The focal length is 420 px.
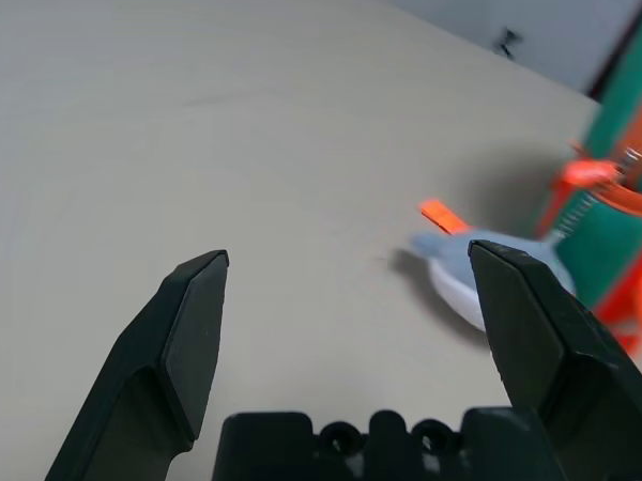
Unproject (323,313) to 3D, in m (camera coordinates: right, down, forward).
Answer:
(0.002, 0.045, 0.259)

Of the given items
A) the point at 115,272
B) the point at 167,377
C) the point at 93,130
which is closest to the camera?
the point at 167,377

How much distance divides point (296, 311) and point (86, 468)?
0.20m

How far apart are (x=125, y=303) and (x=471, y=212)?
11.74 inches

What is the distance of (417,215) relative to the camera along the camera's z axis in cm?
36.3

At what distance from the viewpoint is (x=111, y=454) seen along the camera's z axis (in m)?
0.07

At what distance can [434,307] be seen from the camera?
11.29 inches

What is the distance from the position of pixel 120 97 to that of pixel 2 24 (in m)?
0.18

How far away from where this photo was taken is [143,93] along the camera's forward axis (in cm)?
40.3

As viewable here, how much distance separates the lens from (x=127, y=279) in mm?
243

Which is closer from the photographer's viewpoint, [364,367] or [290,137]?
[364,367]

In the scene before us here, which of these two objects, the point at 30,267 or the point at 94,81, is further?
the point at 94,81

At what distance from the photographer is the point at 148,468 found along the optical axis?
0.08 meters

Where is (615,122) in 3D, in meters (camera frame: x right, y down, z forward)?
(0.183, -0.073, 0.262)

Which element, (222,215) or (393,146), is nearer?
(222,215)

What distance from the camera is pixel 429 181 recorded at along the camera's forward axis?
413mm

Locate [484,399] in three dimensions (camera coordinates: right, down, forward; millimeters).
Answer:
(94, 91, 241)

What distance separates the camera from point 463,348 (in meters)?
0.27

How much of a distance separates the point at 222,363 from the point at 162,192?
145 millimetres

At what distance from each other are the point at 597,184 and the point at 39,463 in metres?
0.32

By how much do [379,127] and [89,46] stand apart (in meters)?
0.32

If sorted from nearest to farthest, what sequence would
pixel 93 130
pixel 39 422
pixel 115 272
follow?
pixel 39 422 → pixel 115 272 → pixel 93 130

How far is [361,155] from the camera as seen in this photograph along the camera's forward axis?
0.42m
